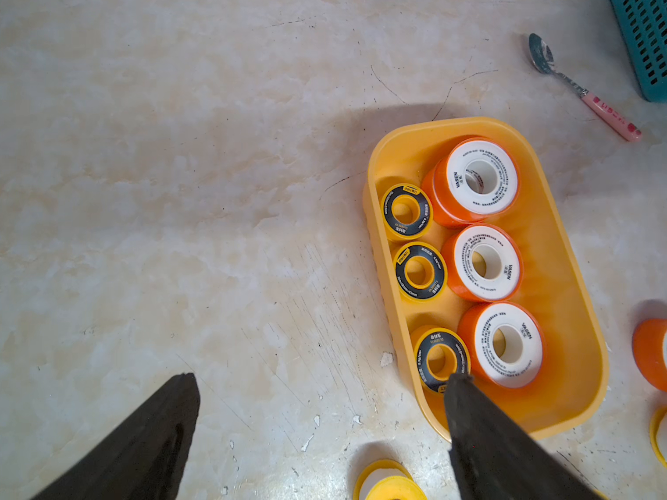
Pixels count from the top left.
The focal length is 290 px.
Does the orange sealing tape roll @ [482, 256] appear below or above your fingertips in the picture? Above.
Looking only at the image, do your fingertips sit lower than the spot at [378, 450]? No.
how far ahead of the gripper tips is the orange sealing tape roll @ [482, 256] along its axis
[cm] 18.6 centimeters.
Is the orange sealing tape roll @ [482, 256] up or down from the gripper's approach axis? Down.
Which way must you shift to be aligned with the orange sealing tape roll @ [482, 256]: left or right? Right.
